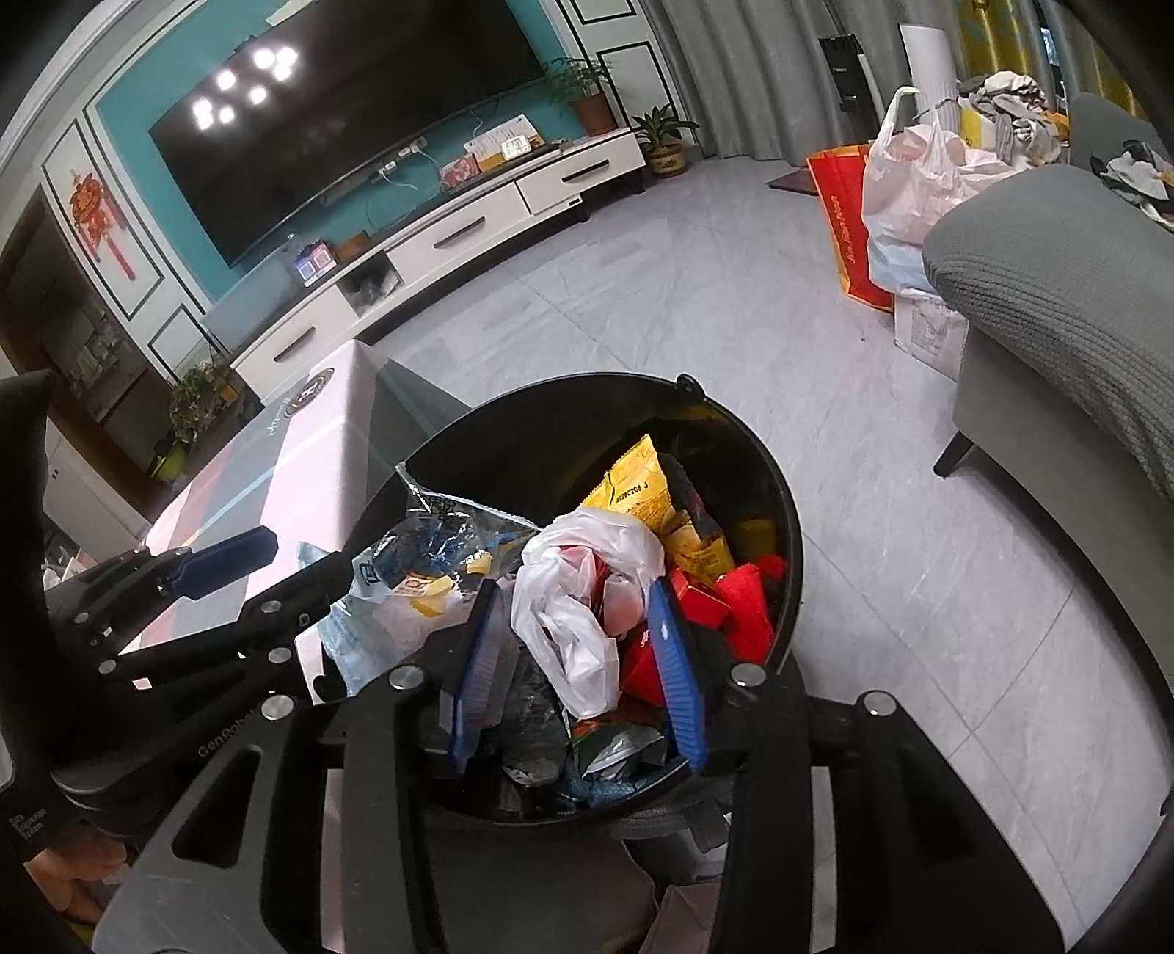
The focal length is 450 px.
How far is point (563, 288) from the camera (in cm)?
133.7
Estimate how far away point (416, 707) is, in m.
0.072
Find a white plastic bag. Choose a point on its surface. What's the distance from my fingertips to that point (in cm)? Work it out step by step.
Where the fingertips would meet: at (585, 600), depth ≈ 12.9 cm
White plastic bag: at (581, 585), depth ≈ 18.4 cm
Ahead = object depth − fingertip depth = 18.4 − 12.9 = 5.5 cm
Right of the fingertips ≈ -0.1 cm
Down from the fingertips ≈ 0.9 cm
Distance = √(ahead² + right² + down²) = √(5.5² + (-0.1)² + 0.9²) = 5.6 cm
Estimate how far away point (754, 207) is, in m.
1.308
